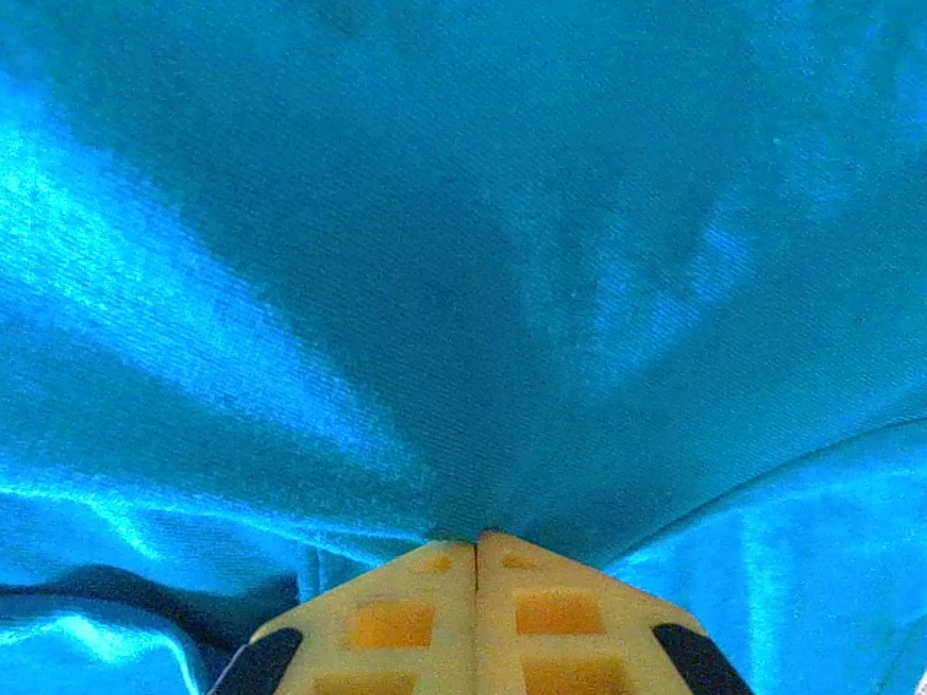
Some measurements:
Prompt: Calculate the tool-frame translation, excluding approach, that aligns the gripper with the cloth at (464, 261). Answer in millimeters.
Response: left: 2 mm and up: 46 mm

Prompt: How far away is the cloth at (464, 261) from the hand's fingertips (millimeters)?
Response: approx. 49 mm

